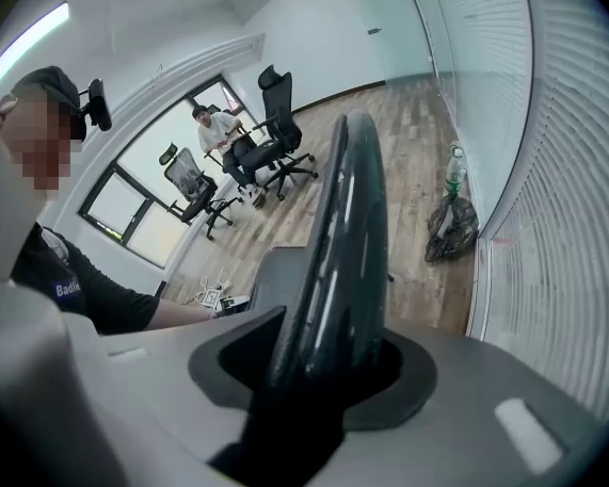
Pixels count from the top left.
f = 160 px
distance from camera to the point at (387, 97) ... 5.8 feet
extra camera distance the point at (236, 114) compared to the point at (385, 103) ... 3.8 feet
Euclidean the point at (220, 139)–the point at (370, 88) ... 10.0 feet
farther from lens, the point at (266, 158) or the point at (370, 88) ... the point at (370, 88)
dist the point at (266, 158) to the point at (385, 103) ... 6.5 feet
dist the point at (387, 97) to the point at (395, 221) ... 8.0 feet
